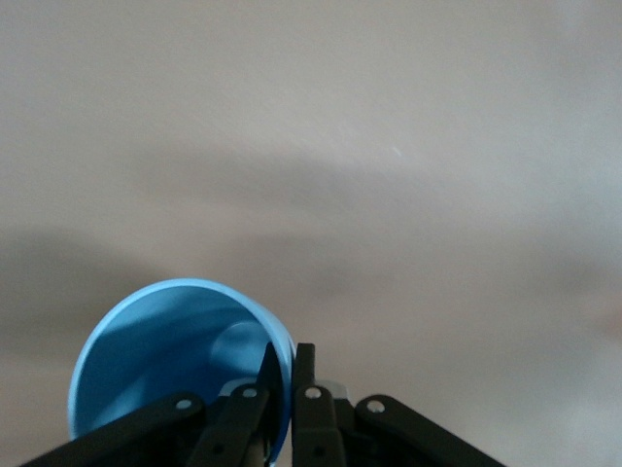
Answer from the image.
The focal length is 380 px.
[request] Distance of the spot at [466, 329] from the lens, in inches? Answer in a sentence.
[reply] The spot at [466, 329] has a depth from the camera of 16.7 in.
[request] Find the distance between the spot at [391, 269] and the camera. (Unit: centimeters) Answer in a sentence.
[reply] Along the camera's viewing axis, the spot at [391, 269] is 35.1 cm out.
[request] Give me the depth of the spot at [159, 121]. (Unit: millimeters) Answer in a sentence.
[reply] Seen from the camera, the spot at [159, 121] lies at a depth of 234 mm.
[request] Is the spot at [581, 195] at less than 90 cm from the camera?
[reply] yes
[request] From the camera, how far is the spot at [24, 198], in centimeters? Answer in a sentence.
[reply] In camera coordinates, the spot at [24, 198] has a depth of 21.3 cm.
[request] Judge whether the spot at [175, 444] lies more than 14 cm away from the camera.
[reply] no
